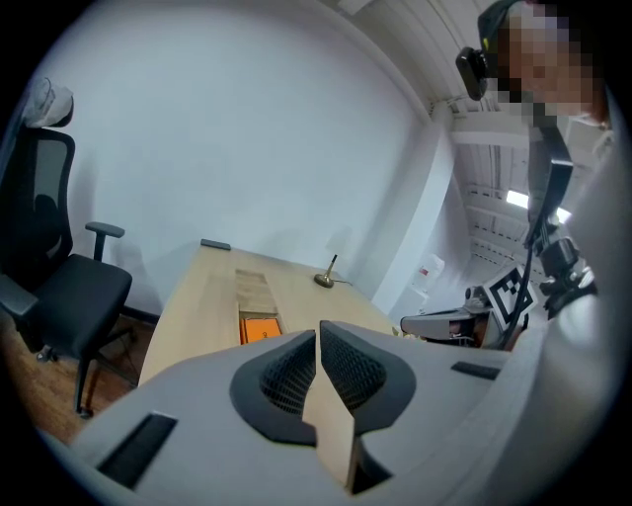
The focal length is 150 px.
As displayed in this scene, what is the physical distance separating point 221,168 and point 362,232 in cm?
106.7

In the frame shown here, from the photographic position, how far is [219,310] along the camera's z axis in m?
0.356

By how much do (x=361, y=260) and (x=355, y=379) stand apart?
130.6 cm

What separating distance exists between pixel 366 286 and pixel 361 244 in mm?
382

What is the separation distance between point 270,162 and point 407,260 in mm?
1328

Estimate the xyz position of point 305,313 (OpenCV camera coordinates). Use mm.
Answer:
(-45, 233, 539)

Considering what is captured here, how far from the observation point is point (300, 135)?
2.369 feet

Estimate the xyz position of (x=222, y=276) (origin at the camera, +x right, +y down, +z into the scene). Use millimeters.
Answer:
(-365, 92, 514)

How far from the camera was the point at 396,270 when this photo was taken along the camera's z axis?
4.026 ft

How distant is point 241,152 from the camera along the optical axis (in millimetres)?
626

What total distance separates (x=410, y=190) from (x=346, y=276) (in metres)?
0.959

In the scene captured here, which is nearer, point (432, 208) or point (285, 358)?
point (285, 358)

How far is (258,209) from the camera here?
78.0 centimetres

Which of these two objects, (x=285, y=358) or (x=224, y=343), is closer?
(x=285, y=358)

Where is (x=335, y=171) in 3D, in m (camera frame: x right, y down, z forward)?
(0.116, -0.529, 0.899)

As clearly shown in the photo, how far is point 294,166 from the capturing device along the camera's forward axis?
0.780 m

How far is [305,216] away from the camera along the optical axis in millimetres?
931

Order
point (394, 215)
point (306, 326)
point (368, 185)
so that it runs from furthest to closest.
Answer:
point (394, 215) > point (368, 185) > point (306, 326)

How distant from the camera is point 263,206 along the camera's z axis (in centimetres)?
78.8

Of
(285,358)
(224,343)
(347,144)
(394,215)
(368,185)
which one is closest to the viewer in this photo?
(285,358)

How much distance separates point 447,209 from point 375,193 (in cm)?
195.9

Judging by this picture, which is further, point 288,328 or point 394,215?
point 394,215

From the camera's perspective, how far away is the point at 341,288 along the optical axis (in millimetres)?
957
